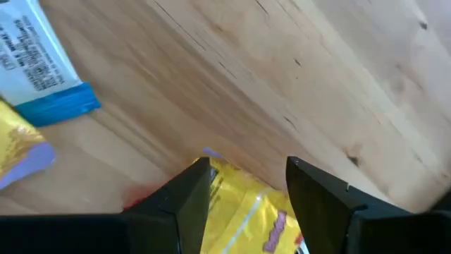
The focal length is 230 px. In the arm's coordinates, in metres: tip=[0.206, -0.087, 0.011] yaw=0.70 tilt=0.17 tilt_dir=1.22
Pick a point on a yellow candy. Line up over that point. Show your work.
Yellow candy: at (242, 211)
Where the gripper would land: (241, 147)
Offset right in the picture ~ 0.000 m
Offset up in the picture ~ -0.036 m
Picture right, in the arm's axes = (cos(yaw), sin(yaw)) = (cos(0.70), sin(0.70)) = (0.765, 0.644)
Picture up, in the arm's axes = (-sin(yaw), cos(yaw)) = (-0.644, 0.765)
Move = offset right * picture right + offset up * picture up = 0.000 * (0.765, 0.644) + (-0.036) * (-0.644, 0.765) = (0.023, -0.028) m
Goal = tip + move = (0.206, -0.087) + (0.023, -0.028) = (0.229, -0.115) m
Distance to move = sqrt(0.023**2 + (-0.028)**2) = 0.036 m
Lined up to begin with (within 0.02 m)? 0.036 >= 0.02, so no
